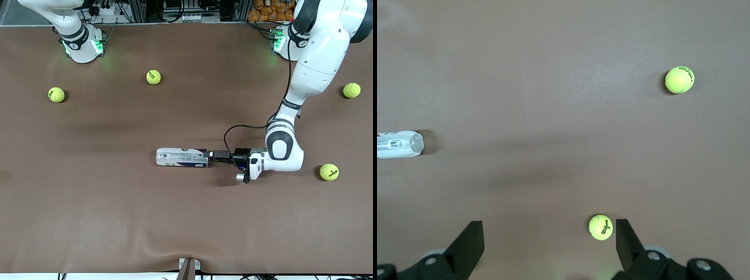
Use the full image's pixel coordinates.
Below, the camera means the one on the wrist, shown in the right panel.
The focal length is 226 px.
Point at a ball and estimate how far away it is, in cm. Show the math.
Position in the image: (600, 227)
Edge pixels: (600, 214), (600, 240)
Apparent size = 240 - 214 = 26 px
Actual size ≈ 7.0 cm
Depth = focal length · actual size / apparent size = 226 · 7.0 / 26 = 60.8 cm
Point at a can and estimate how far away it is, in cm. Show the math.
Position in the image: (400, 145)
Edge pixels: (399, 131), (401, 157)
Apparent size = √((401 - 399)² + (157 - 131)²) = 26 px
Actual size ≈ 7.2 cm
Depth = focal length · actual size / apparent size = 226 · 7.2 / 26 = 62.6 cm
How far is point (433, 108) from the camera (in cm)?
64.4
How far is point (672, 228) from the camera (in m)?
0.677
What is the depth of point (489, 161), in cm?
66.5
